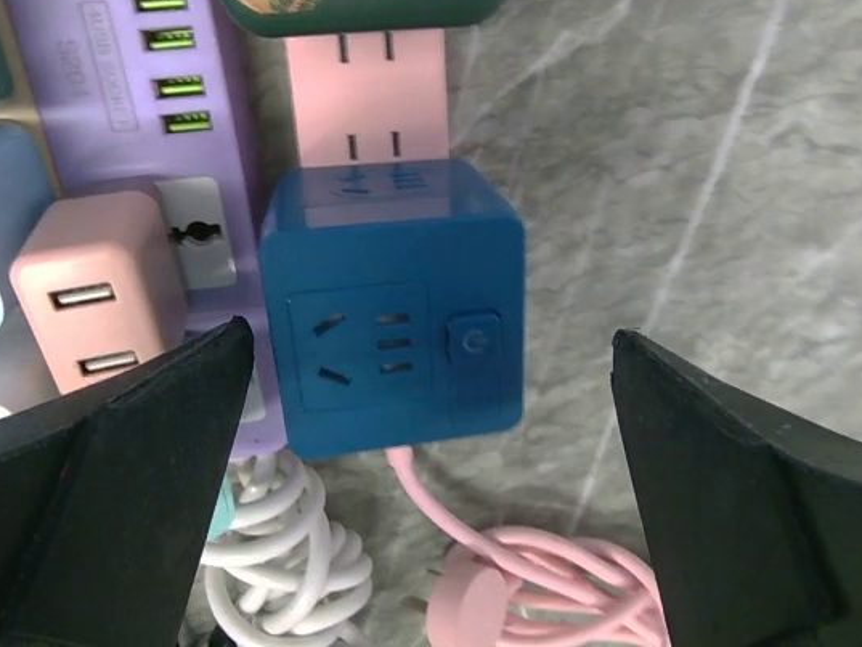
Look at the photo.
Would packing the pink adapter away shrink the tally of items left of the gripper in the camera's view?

yes

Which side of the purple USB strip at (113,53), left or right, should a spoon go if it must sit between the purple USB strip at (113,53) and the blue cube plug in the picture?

right

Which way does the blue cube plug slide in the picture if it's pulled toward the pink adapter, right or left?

left

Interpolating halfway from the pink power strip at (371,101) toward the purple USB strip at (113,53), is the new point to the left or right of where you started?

left

